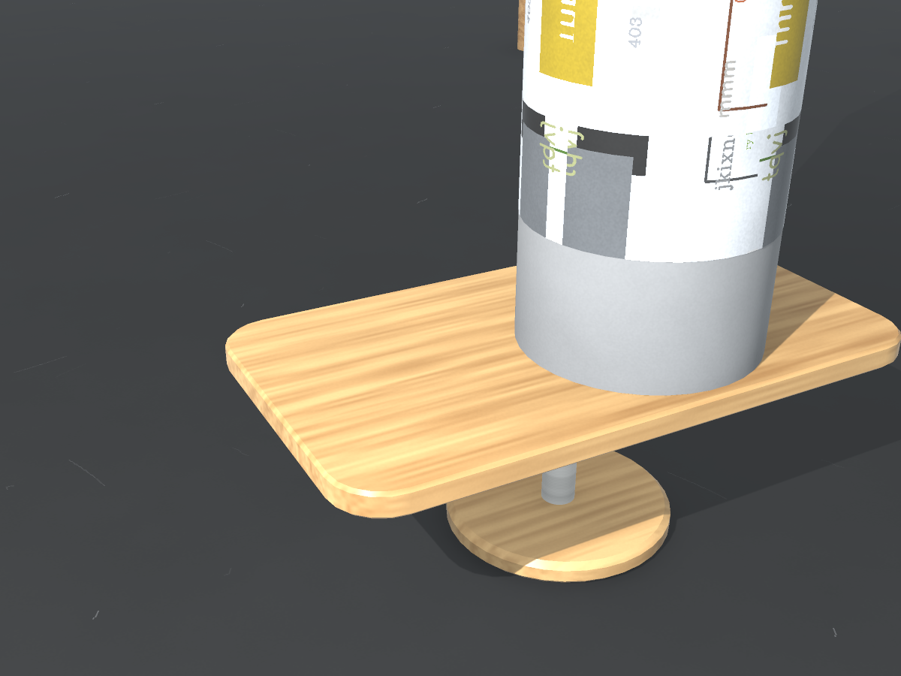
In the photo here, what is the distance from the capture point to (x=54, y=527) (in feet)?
1.183

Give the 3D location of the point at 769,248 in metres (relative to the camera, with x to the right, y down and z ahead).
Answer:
(0.087, -0.025, 0.298)

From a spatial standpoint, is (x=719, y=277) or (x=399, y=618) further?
(x=399, y=618)

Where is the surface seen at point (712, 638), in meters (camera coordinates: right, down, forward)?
(0.076, 0.087, 0.315)

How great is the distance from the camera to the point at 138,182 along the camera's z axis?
2.226ft

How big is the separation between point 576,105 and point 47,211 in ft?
1.454

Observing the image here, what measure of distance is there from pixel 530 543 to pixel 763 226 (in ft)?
0.400

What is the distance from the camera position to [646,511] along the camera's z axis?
1.170 ft

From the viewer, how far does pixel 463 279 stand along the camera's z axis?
1.226 ft

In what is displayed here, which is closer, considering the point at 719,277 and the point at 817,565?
the point at 719,277

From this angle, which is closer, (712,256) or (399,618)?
(712,256)

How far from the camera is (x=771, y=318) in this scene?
347 millimetres

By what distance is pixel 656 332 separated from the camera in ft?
0.963

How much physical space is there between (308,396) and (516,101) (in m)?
0.600

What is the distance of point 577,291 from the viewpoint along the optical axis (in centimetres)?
29.7

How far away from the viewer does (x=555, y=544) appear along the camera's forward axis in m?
0.341

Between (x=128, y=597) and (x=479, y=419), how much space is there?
0.126 meters

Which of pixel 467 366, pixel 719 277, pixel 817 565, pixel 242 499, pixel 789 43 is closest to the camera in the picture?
pixel 789 43

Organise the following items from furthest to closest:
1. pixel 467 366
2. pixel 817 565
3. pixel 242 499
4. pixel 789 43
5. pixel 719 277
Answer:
pixel 242 499 → pixel 817 565 → pixel 467 366 → pixel 719 277 → pixel 789 43

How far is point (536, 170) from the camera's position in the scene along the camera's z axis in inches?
11.66

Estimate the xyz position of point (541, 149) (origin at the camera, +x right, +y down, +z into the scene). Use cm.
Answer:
(2.4, -5.0, 29.1)

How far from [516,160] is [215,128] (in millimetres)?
225

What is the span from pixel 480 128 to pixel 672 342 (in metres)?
0.521
